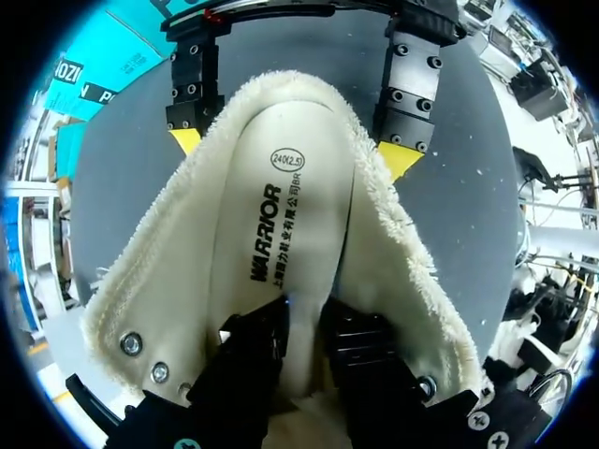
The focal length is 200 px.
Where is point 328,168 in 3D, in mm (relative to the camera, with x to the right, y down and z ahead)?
(12, -30, 93)

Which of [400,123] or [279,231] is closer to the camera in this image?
[400,123]

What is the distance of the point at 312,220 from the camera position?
9.4 cm

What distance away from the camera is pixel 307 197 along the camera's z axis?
0.094 meters

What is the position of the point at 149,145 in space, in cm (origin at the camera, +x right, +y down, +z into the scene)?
(-14.2, -7.7, 12.7)

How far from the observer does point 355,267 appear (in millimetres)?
91

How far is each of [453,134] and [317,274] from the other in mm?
141

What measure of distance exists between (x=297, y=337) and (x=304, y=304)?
2.1 cm

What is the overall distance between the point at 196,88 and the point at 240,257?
0.292 feet

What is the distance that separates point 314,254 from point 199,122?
0.277 ft

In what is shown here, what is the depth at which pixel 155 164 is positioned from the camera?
127 millimetres

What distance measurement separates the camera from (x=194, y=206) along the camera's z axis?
0.070 meters

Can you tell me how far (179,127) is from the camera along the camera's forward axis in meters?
0.071

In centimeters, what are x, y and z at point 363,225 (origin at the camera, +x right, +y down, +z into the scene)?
(2.6, -0.2, 8.4)

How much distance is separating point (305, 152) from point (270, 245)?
0.049 meters

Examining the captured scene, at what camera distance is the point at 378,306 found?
0.251 feet

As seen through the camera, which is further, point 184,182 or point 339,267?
point 339,267

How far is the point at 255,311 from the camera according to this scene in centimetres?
8.5

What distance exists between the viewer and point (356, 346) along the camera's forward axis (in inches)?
2.48
